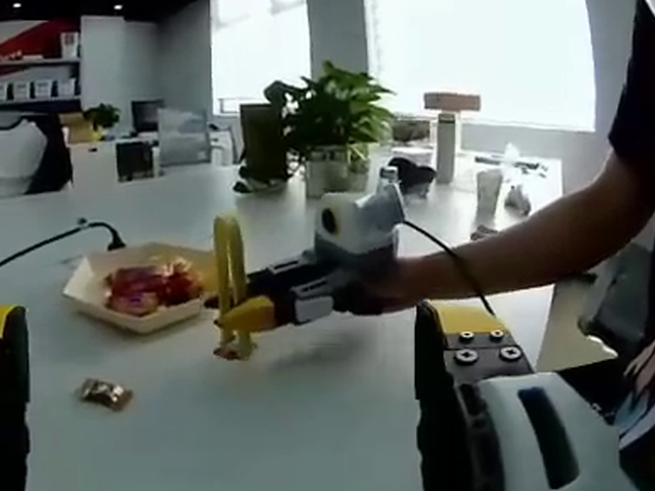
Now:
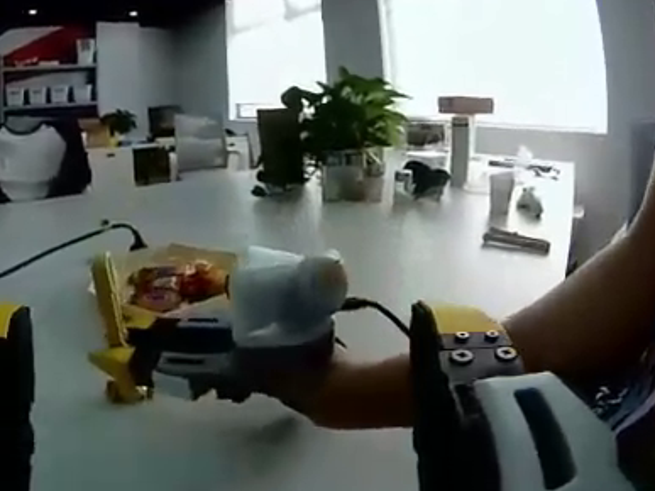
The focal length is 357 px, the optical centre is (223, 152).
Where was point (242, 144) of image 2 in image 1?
[226, 139]
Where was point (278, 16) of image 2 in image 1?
[264, 10]
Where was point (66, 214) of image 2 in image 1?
[46, 211]
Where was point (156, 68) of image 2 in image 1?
[140, 62]
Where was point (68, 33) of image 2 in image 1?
[52, 26]
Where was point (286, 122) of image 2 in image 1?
[270, 118]
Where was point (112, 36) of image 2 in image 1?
[96, 30]
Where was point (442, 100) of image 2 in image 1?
[428, 96]
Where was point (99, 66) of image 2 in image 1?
[82, 61]
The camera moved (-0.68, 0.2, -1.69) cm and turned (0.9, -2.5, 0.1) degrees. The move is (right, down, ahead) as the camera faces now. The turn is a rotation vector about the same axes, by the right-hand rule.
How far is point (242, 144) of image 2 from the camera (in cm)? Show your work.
Same point in image 1: (226, 139)
Lens distortion: small
With the camera's turn undone = (226, 139) rotated by (-0.9, 2.5, -0.1) degrees = (242, 145)
Parallax in y = 145 - 144 = 1 px, too small to triangulate
Depth ~ 336.0 cm
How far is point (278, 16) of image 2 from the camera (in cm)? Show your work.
Same point in image 1: (264, 10)
Lens distortion: too large to triangulate
Depth ~ 352.6 cm
